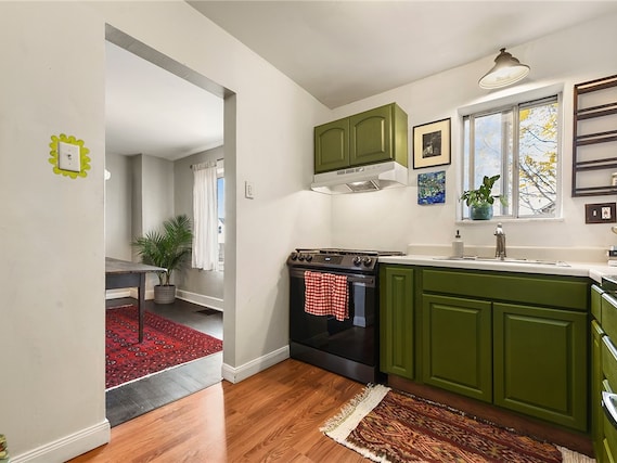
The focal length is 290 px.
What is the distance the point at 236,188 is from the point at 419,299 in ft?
4.84

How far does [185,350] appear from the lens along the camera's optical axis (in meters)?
2.59

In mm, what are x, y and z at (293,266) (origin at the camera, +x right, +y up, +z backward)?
(-140, -303, -2502)

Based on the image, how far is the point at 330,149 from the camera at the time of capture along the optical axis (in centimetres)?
273

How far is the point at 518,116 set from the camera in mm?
2295

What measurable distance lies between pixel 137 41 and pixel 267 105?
1031 millimetres

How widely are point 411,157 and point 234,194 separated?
1600 mm

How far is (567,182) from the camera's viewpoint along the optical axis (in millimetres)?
2024

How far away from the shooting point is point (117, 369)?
2174 mm

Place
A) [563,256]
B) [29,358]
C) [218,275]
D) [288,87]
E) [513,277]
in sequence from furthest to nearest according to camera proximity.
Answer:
[218,275] > [288,87] > [563,256] > [513,277] > [29,358]

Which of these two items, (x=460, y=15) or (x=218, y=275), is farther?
(x=218, y=275)

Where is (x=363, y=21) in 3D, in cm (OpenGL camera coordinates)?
(36, 138, -191)

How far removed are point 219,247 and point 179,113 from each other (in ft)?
6.63

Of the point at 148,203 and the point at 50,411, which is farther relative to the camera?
the point at 148,203

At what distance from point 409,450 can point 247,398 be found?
0.98 metres

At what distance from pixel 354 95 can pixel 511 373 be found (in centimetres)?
254

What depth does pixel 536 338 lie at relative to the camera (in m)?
1.55

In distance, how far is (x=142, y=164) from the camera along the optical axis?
188 inches

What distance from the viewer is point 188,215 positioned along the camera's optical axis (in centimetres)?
489

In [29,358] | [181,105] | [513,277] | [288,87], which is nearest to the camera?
[29,358]

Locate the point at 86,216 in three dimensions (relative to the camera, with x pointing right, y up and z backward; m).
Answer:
(-1.08, 0.07, -1.34)

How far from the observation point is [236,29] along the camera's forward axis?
1969mm

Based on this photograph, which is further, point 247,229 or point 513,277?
point 247,229
